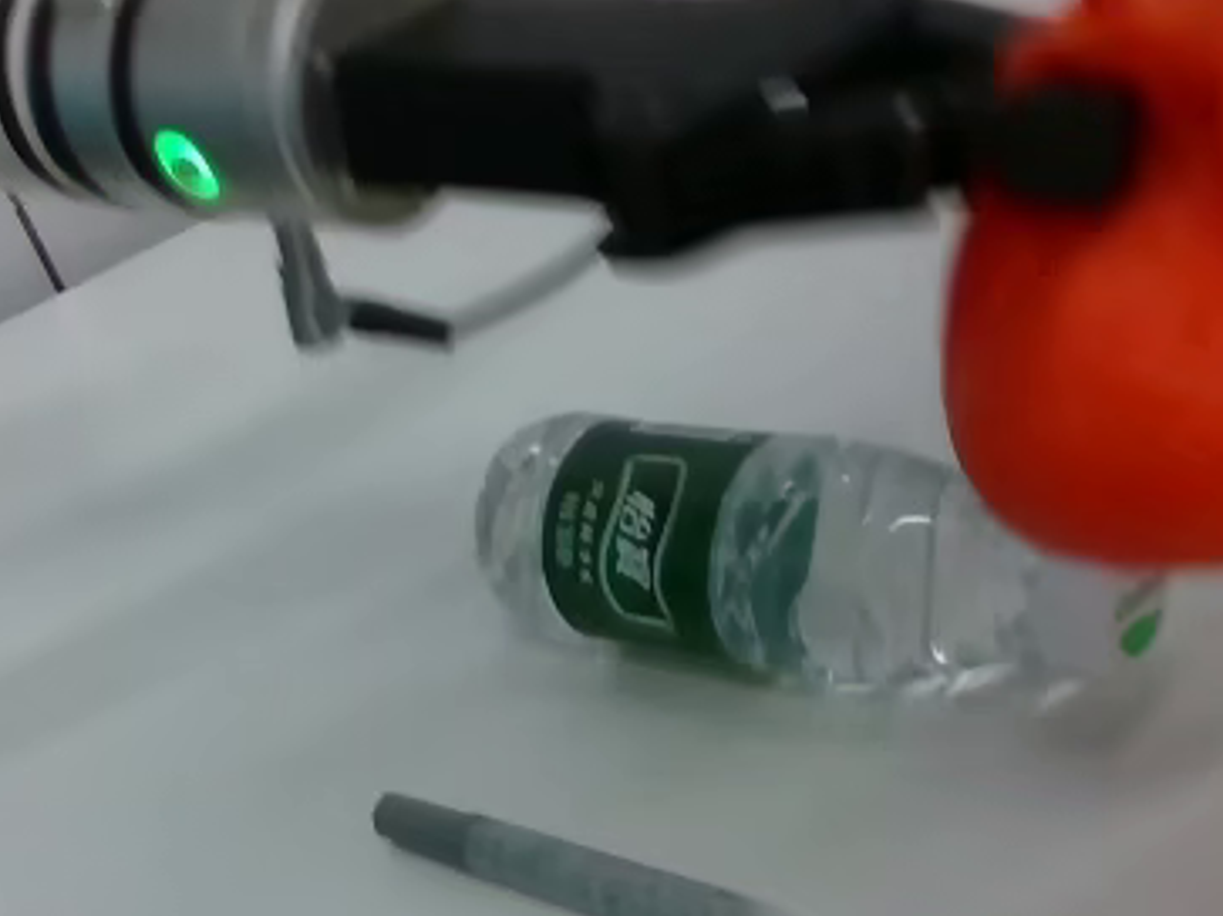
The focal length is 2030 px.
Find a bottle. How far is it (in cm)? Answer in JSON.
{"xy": [817, 564], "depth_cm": 47.9}
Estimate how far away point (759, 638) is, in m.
0.49
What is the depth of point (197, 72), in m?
0.41
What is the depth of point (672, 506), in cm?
50.0
